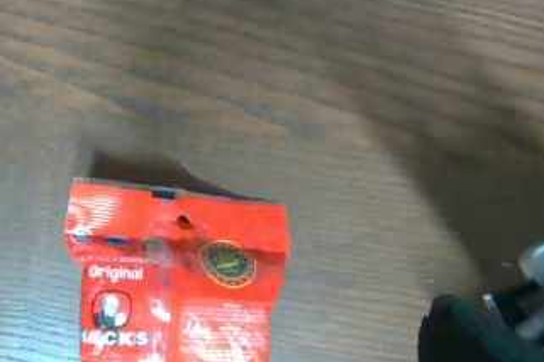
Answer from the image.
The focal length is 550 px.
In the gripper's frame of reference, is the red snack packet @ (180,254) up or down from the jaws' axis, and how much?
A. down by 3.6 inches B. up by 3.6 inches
A

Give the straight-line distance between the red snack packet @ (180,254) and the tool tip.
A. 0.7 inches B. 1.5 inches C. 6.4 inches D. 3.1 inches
C

